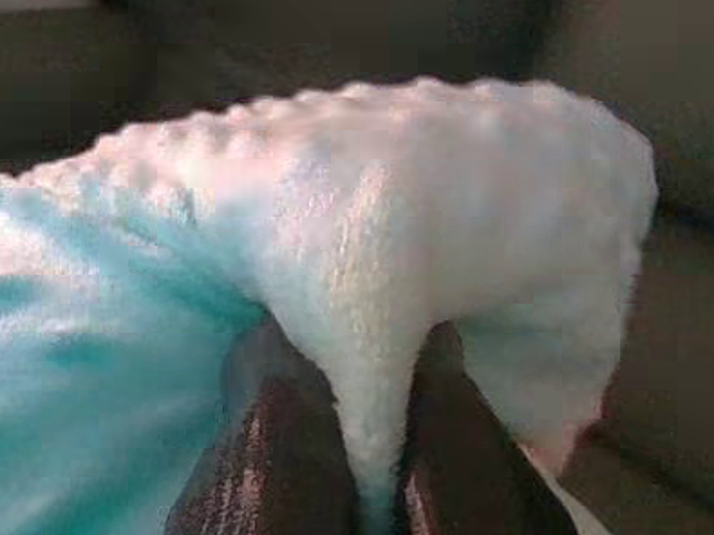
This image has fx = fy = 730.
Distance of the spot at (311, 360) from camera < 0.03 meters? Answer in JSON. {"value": false}
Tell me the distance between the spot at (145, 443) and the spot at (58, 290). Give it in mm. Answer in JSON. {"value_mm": 30}
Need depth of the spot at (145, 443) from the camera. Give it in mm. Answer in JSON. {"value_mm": 91}
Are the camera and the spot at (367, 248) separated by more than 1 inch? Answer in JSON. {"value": true}
